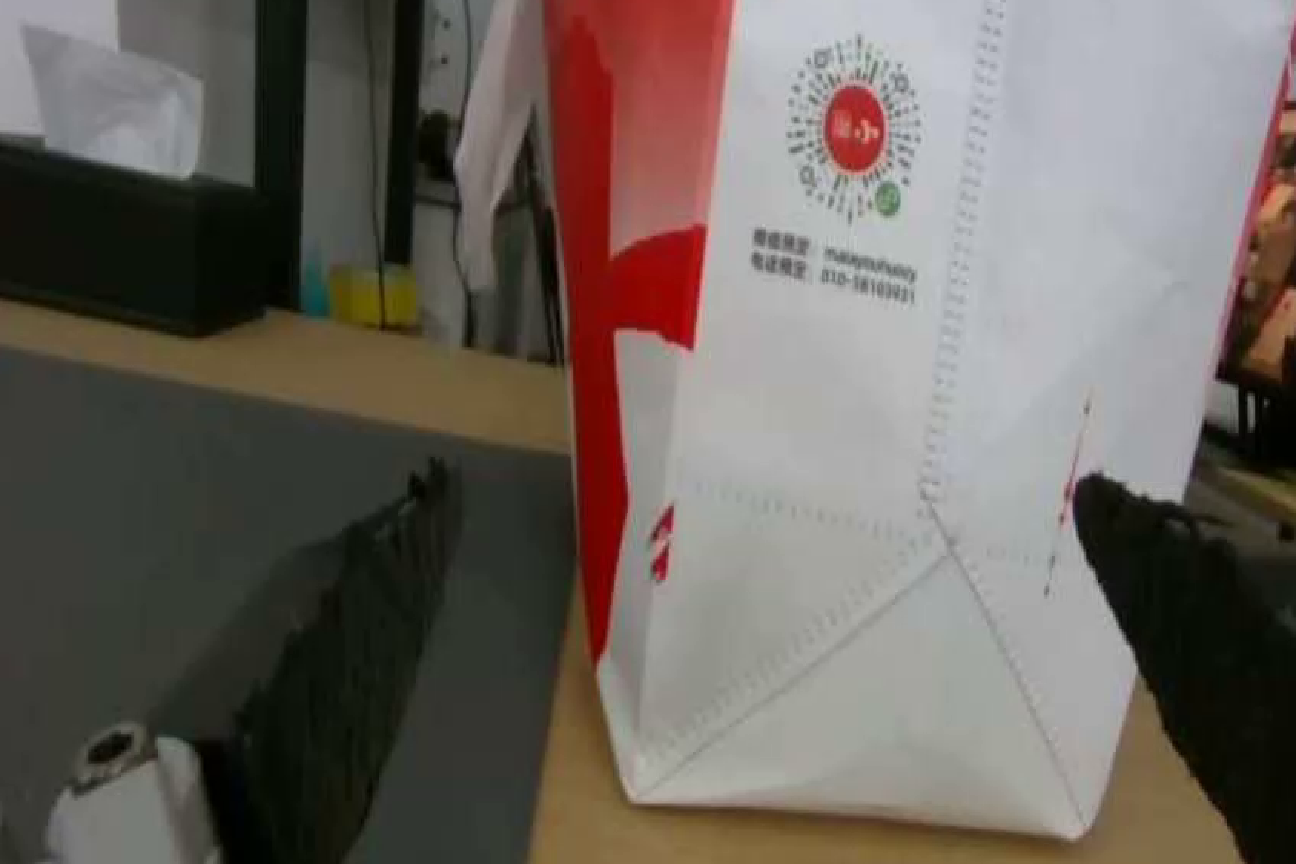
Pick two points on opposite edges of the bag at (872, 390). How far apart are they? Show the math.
Actual span: about 23.4 cm
Edge pixels: (571, 390), (1204, 390)
Span in pixels = 1204 - 571 = 633 px
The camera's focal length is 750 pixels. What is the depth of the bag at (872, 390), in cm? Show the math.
Depth = focal length * actual span / span in pixels = 750 * 23.4 / 633 = 27.7 cm
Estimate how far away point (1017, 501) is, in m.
0.262
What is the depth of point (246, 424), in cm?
49.8
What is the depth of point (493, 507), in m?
0.472
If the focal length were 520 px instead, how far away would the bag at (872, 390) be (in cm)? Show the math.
Depth = focal length * actual span / span in pixels = 520 * 23.4 / 633 = 19.2 cm
